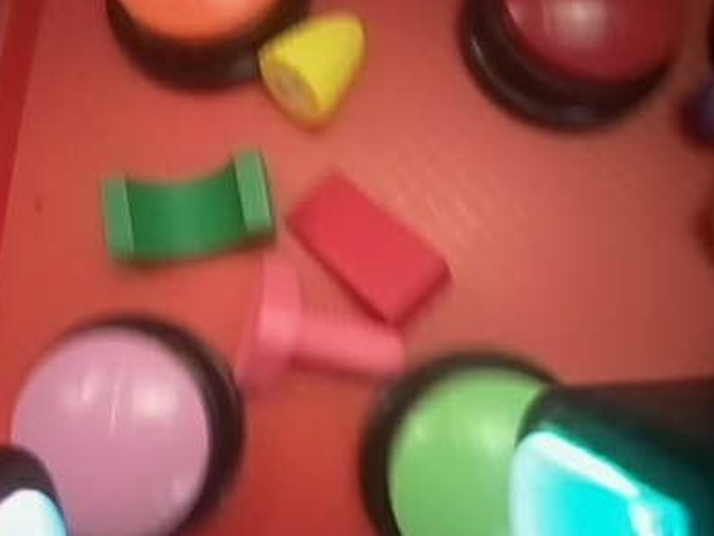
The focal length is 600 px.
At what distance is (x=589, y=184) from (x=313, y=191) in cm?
11.1

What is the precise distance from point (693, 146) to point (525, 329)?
0.344 ft

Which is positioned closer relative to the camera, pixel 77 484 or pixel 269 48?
pixel 77 484

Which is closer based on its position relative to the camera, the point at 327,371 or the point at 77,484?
the point at 77,484

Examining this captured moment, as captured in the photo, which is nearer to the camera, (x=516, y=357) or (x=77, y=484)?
(x=77, y=484)

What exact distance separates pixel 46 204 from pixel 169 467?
121 millimetres

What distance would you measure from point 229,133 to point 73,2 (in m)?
0.09

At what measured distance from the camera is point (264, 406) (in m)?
0.23

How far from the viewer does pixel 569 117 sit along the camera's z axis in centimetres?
24.2

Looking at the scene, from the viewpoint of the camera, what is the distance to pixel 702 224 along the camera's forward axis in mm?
248

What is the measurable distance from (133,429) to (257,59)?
14.8cm

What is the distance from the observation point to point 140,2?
0.21m

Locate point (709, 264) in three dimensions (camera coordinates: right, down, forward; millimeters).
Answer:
(141, -1, 246)

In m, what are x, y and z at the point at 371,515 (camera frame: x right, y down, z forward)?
(0.006, 0.090, 0.218)

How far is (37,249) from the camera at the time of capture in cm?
23.1

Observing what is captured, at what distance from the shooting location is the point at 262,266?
8.55 inches

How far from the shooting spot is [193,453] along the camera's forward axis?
196mm

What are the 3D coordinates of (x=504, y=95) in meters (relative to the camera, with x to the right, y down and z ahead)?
(0.059, -0.069, 0.246)

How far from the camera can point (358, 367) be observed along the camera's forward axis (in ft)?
0.72

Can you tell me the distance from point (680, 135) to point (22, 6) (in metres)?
0.28

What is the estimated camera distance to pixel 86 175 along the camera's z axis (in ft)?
0.78
